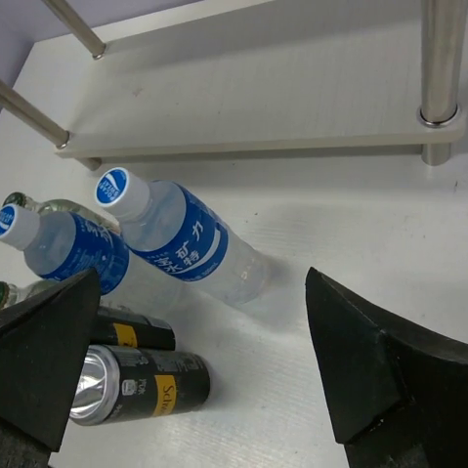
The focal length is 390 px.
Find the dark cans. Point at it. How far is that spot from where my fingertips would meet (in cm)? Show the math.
Where the fingertips would meet: at (200, 280), depth ≈ 14.9 cm
Dark cans: at (138, 384), depth ≈ 28.1 cm
Ahead = object depth - fingertip depth = 28.1 - 14.9 = 13.2 cm
Right of the fingertips ≈ -5.0 cm
Down from the fingertips ≈ 9.3 cm
Distance = sqrt(ahead^2 + right^2 + down^2) = sqrt(13.2^2 + (-5.0)^2 + 9.3^2) = 16.9 cm
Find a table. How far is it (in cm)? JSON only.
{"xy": [402, 244], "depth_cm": 34.8}
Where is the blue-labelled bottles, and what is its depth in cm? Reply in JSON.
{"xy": [177, 239], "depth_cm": 26.7}
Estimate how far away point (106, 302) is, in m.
0.368
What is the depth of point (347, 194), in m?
0.390
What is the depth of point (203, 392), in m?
0.364
